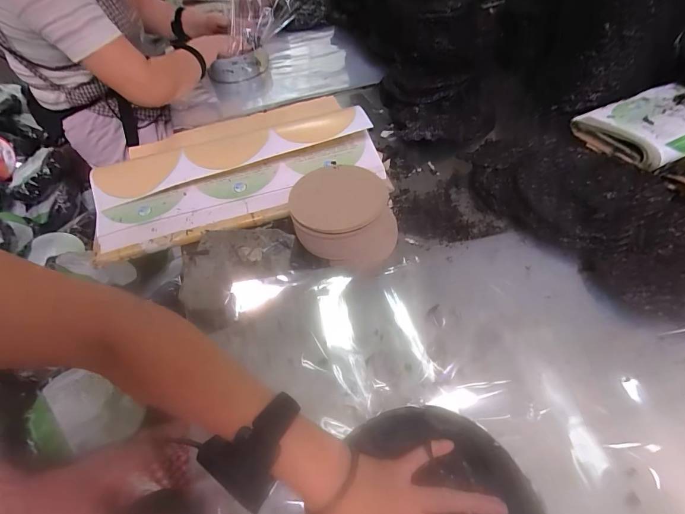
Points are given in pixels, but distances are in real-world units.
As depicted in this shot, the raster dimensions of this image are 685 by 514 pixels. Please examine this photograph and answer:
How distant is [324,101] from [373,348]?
0.652 metres

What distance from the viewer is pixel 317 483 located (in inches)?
10.50

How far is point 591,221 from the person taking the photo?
482 millimetres

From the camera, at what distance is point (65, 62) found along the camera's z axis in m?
0.727

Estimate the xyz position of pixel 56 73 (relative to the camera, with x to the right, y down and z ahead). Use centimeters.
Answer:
(-62.3, -40.0, 75.6)

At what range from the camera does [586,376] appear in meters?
0.390

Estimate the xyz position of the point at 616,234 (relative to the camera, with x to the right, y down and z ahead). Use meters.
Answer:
(0.374, -0.030, 0.475)

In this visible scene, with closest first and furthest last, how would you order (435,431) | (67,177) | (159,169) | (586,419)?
1. (435,431)
2. (586,419)
3. (159,169)
4. (67,177)

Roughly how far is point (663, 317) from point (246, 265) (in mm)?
530

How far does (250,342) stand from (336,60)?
2.781 feet

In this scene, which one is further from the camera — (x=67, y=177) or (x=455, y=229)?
(x=67, y=177)

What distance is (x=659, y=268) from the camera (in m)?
0.448

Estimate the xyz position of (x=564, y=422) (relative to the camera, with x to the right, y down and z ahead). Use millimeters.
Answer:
(231, 173, 362)

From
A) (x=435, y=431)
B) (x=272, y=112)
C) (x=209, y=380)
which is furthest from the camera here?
(x=272, y=112)

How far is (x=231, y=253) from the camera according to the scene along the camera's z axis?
526 millimetres

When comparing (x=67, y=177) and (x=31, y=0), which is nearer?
(x=31, y=0)

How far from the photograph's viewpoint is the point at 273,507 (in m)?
0.341

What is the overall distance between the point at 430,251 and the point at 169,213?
419 millimetres

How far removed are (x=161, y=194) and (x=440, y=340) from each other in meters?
0.494

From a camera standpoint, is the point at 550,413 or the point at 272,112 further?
the point at 272,112

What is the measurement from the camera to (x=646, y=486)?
0.319 m

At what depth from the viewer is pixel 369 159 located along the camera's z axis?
62.1 cm

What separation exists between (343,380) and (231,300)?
18.6 centimetres
